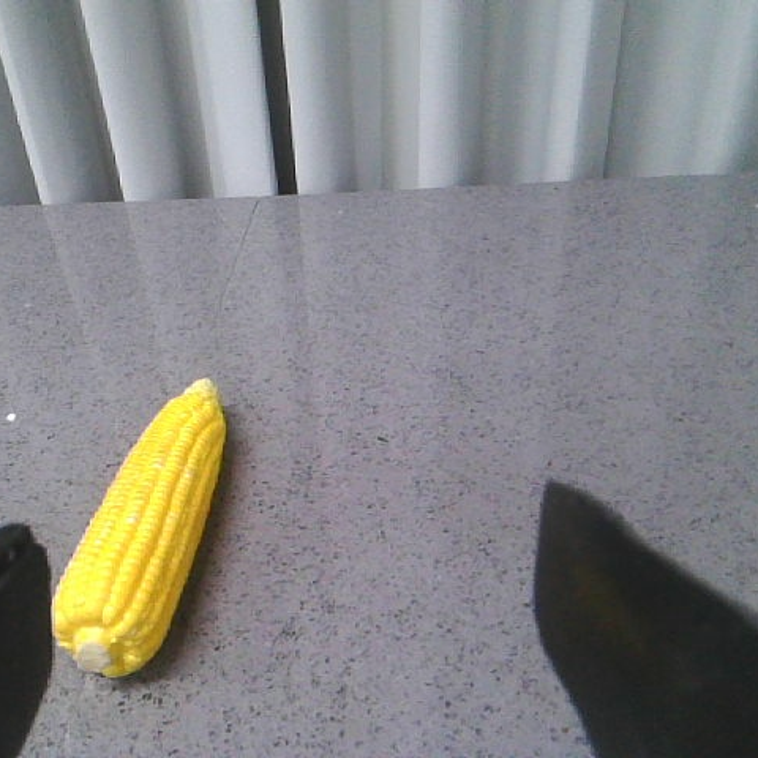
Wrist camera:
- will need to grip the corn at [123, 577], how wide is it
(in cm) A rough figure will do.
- 5 centimeters.
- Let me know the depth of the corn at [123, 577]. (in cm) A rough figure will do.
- 31 centimeters.
